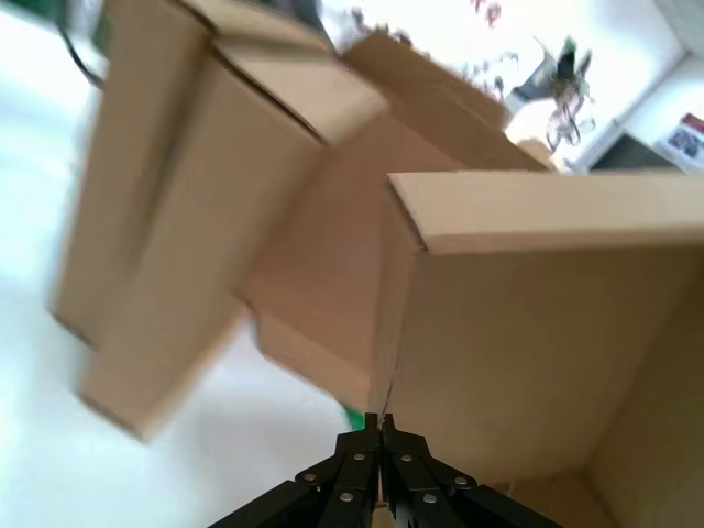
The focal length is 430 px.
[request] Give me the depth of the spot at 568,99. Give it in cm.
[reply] 288.0 centimeters.
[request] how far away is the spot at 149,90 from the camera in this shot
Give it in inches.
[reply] 8.6 inches.
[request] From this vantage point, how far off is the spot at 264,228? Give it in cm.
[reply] 19.9 centimeters.
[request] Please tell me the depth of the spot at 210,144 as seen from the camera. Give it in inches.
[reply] 7.4 inches.
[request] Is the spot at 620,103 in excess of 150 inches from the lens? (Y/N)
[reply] Y.
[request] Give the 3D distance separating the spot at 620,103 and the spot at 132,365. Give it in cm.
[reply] 800.2 centimeters.
